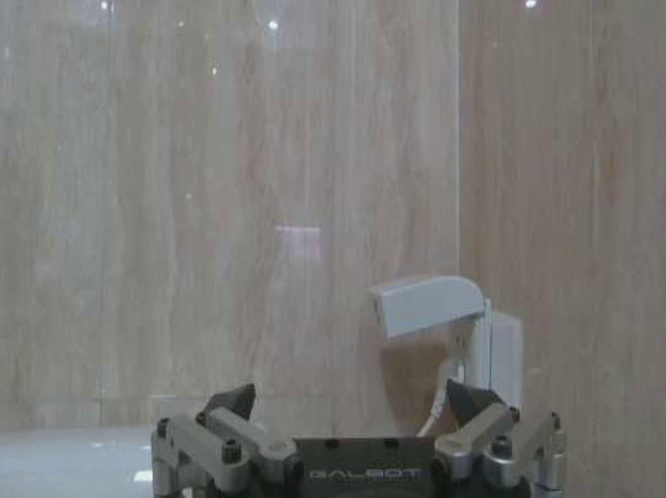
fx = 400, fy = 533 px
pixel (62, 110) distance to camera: 491 mm
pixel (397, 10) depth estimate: 556 mm
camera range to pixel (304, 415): 460 mm
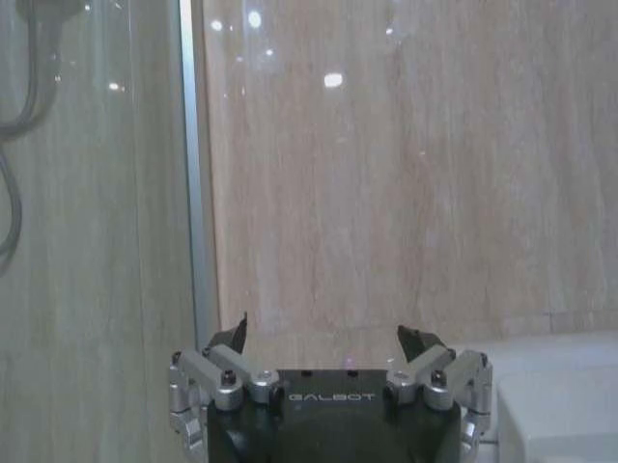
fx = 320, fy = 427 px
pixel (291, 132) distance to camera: 551 mm
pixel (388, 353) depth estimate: 490 mm
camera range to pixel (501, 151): 500 mm
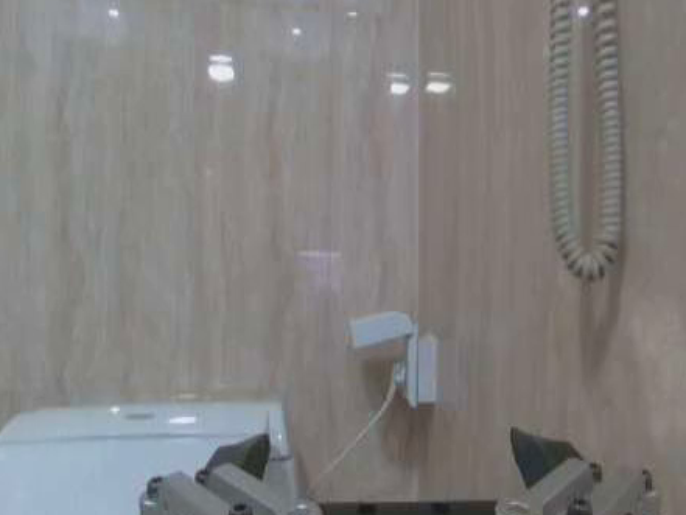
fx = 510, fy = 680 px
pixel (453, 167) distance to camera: 782 mm
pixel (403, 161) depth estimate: 993 mm
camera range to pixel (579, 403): 394 mm
